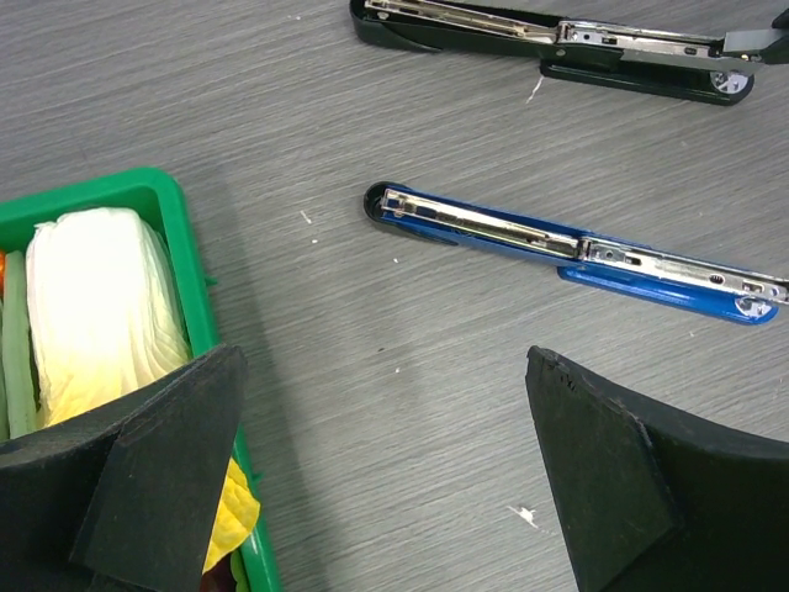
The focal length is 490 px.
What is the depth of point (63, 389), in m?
0.227
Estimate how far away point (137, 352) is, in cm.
23.9
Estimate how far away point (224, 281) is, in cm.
31.8
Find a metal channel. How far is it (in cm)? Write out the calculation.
Position in the image: (472, 222)
Endpoints: (382, 200), (577, 251)
Span in pixels = sqrt((577 - 382)^2 + (251 - 200)^2) = 202 px
Actual span ≈ 12.8 cm
Depth = focal length * actual span / span in pixels = 490 * 12.8 / 202 = 31.0 cm
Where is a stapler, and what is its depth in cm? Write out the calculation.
Position in the image: (587, 258)
Endpoints: (568, 279), (581, 228)
Span in pixels = sqrt((581 - 568)^2 + (279 - 228)^2) = 53 px
Actual span ≈ 3.6 cm
Depth = focal length * actual span / span in pixels = 490 * 3.6 / 53 = 33.3 cm
